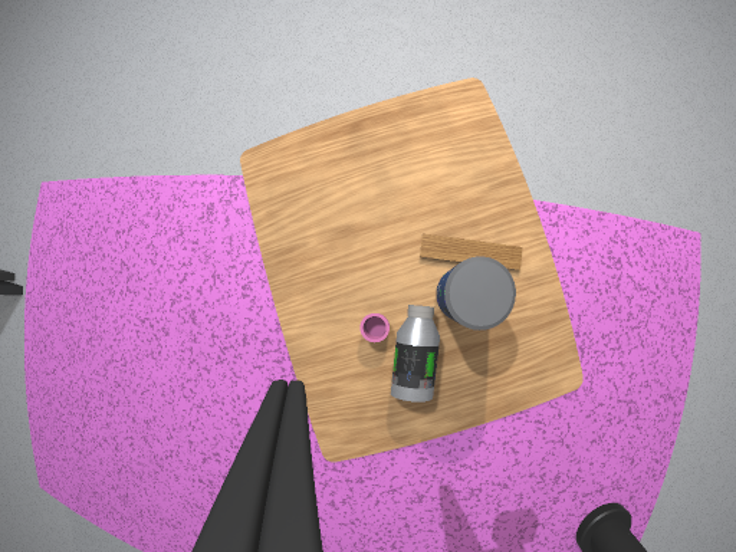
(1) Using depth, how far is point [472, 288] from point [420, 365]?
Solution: about 12 cm
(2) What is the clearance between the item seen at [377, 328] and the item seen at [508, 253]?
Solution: about 8 cm
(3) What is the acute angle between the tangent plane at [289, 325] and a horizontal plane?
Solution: about 1°
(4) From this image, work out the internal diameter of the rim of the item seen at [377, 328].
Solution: about 3 cm
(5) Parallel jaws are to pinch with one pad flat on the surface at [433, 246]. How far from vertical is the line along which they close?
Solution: about 0°
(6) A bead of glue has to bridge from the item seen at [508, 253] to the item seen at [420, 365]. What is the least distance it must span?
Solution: about 6 cm
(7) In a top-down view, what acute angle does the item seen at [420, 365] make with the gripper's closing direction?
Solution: about 83°
